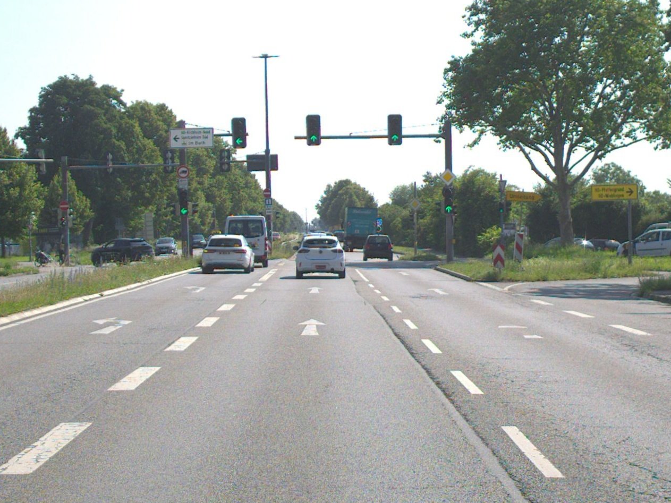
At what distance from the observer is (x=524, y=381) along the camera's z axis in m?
19.0

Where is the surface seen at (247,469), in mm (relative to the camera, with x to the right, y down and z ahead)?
(-568, 1396, 11710)

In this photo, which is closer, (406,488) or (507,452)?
(406,488)

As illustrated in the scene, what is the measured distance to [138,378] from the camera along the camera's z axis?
61.1ft

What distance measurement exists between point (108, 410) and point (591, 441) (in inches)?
169

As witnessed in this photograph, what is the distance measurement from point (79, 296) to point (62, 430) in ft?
79.6

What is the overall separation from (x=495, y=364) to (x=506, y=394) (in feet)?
12.4

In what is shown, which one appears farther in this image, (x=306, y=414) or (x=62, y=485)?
(x=306, y=414)

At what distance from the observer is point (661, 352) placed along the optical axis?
24.1 meters

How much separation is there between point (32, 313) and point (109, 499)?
21590 millimetres

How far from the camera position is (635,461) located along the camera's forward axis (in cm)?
1240

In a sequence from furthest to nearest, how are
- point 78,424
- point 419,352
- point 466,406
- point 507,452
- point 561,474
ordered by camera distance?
point 419,352 > point 466,406 > point 78,424 > point 507,452 > point 561,474

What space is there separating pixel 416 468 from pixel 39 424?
12.5 feet

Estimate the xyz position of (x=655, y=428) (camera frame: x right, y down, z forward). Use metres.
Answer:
(2.58, 1.41, 14.60)

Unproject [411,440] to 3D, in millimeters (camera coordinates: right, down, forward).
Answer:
(565, 1395, 13492)

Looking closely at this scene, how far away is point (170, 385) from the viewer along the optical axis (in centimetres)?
1790

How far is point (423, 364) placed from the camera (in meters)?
21.0

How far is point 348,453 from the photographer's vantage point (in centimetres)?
1263

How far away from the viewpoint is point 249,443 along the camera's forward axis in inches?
518

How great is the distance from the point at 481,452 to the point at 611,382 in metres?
6.45

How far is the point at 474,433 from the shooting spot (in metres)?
13.9

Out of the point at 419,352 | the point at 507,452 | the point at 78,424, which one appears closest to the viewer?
the point at 507,452

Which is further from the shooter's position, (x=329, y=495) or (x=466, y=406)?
(x=466, y=406)
